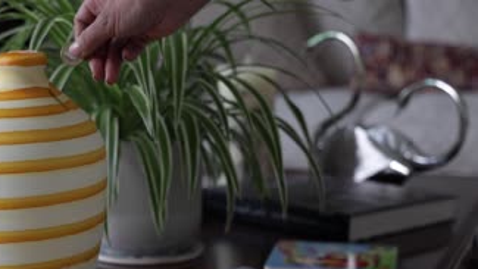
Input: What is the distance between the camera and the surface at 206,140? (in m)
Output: 1.55
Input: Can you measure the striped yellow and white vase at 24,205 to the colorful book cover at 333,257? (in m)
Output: 0.38
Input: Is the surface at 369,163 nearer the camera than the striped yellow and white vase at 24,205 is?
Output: Nope.
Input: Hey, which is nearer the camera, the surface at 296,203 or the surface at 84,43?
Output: surface at 84,43
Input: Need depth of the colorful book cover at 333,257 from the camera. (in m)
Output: 1.52
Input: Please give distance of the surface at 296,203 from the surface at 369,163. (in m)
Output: 0.27
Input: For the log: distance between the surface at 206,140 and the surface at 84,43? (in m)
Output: 0.22
